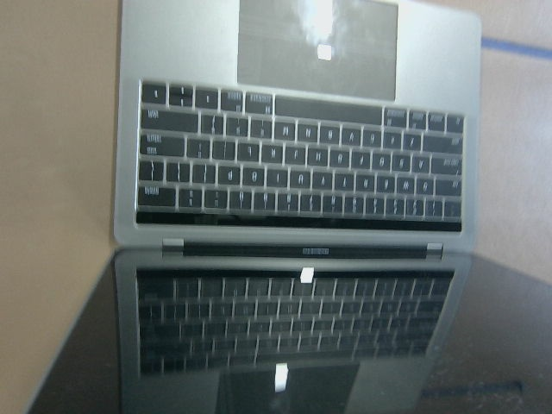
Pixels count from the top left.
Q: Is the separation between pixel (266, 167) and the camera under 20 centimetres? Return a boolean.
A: false
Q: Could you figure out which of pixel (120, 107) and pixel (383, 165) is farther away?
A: pixel (383, 165)
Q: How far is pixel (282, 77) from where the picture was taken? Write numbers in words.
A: thirty-two centimetres
